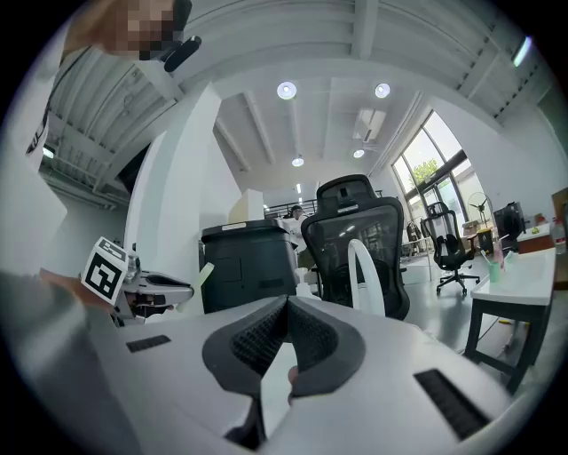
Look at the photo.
- closer to camera (the spot at [330, 276] vs the spot at [292, 182]): The spot at [330, 276]
- the spot at [264, 187]/the spot at [167, 251] closer to camera: The spot at [167, 251]
- est. distance the spot at [198, 180] to the spot at [264, 187]: 6.46 meters
- camera range to the spot at [222, 250]: 0.70 meters
- farther object (the spot at [176, 313] | the spot at [198, 180]): The spot at [198, 180]
- straight-line distance the spot at [222, 250] to the spot at [167, 251]: 0.29 meters
- the spot at [330, 276] distance from the spot at [292, 182]: 6.86 meters
